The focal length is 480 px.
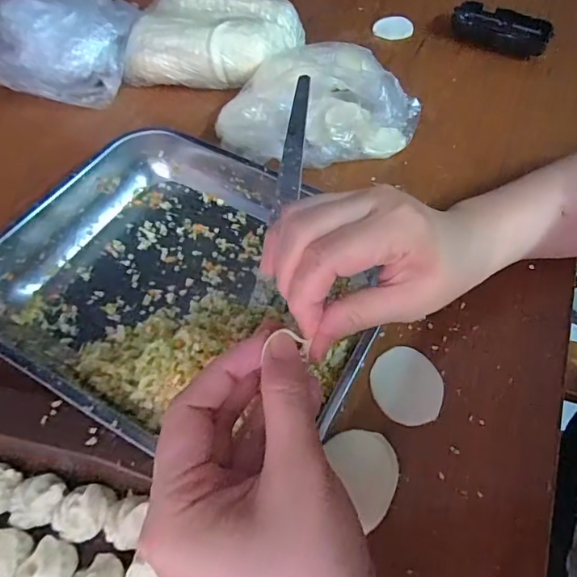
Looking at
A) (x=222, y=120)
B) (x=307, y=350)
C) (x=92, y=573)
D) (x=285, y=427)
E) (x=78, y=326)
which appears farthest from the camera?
(x=222, y=120)

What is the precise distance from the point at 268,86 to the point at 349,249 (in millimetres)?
256

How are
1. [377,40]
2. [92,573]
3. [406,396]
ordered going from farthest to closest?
[377,40], [406,396], [92,573]

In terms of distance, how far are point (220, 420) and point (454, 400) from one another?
0.15 m

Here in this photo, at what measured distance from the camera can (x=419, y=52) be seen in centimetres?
47.7

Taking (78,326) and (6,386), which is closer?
(6,386)

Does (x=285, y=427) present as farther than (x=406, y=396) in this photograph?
No

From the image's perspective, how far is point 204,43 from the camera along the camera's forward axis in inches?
17.05

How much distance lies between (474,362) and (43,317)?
0.962 feet

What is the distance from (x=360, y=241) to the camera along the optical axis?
0.22m

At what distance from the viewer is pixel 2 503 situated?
31.5 centimetres

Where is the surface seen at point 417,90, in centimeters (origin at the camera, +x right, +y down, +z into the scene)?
(13.3, -20.5, 45.6)

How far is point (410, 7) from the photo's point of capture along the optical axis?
58.9 centimetres

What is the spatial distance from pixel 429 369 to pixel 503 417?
0.05 m

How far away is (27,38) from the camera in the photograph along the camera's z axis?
44.9 centimetres

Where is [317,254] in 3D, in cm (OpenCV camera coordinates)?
(1.4, -1.7, 22.2)

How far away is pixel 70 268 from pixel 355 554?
0.959 feet

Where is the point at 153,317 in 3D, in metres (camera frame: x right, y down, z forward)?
(-0.086, 0.015, 0.361)

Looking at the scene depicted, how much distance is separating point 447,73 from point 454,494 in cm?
39.4

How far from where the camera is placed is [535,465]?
0.28 m

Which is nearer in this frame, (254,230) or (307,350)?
(307,350)

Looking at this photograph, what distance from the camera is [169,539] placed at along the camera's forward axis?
0.670 ft

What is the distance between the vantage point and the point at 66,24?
1.436 feet
